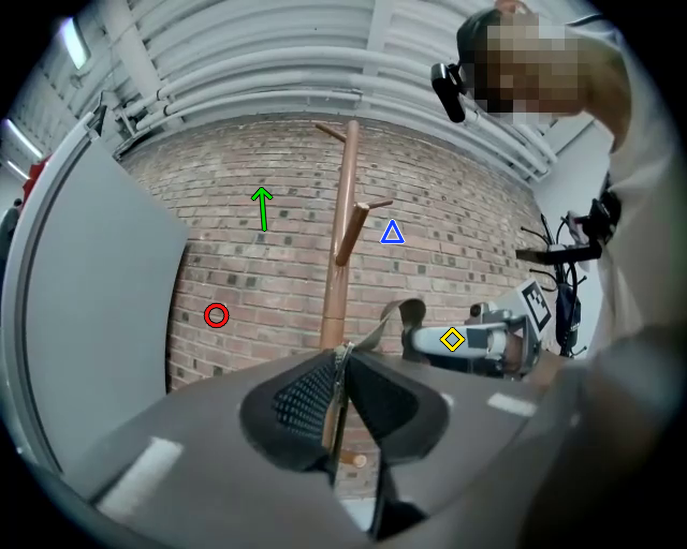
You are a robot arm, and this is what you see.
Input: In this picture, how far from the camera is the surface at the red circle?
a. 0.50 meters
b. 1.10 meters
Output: a.
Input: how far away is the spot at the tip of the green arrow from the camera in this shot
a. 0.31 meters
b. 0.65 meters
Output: b.
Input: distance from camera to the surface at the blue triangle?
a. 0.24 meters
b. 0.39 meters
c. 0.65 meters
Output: c.
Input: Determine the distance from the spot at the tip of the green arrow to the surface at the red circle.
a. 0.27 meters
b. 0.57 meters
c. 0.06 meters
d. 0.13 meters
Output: b.
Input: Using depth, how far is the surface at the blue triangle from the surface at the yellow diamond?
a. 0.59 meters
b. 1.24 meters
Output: a.
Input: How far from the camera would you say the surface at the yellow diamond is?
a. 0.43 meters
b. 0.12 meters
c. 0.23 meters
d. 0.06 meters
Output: b.
